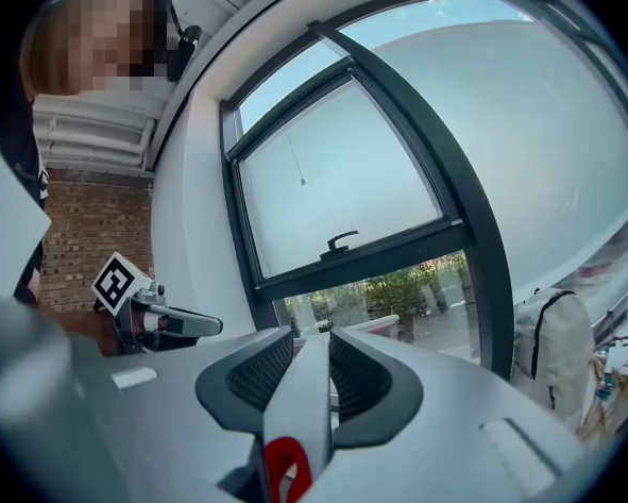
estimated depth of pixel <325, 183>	625 millimeters
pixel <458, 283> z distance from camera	448 millimeters
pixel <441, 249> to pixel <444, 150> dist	287 millimeters
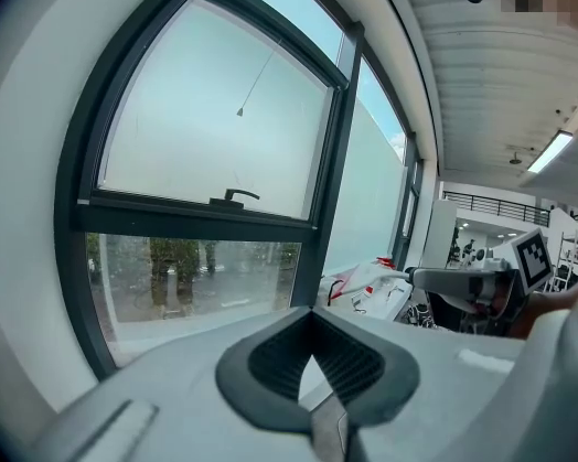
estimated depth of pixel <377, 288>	1345 millimeters
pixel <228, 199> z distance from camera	550 millimeters
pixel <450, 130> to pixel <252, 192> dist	3108 millimeters
